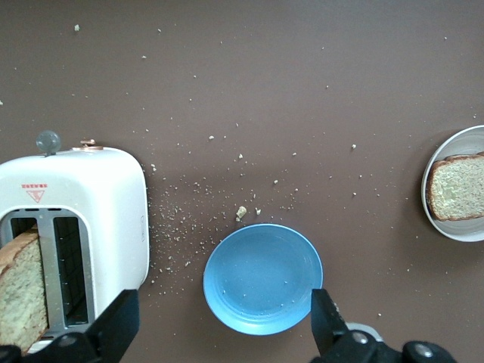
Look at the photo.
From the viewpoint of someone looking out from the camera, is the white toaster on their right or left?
Left.
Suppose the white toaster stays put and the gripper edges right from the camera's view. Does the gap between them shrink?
No.
